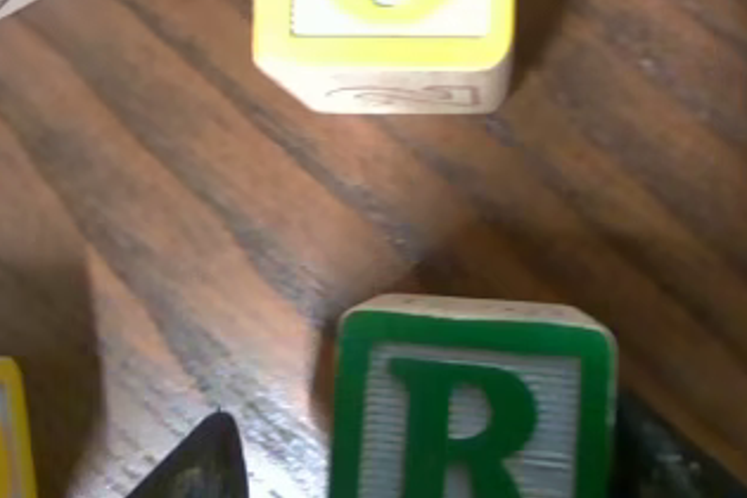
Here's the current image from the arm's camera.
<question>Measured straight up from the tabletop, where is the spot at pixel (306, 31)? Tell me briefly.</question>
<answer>Measured up from the tabletop, the spot at pixel (306, 31) is at 0.029 metres.</answer>
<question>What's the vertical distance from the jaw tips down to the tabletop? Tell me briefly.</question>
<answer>The fingertips are 0.018 metres off the tabletop.</answer>
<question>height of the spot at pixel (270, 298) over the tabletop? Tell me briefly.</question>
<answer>Relative to the tabletop, the height of the spot at pixel (270, 298) is 0.000 metres.</answer>
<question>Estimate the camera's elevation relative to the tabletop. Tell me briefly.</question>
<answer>The lens's height over the tabletop is 0.115 metres.</answer>
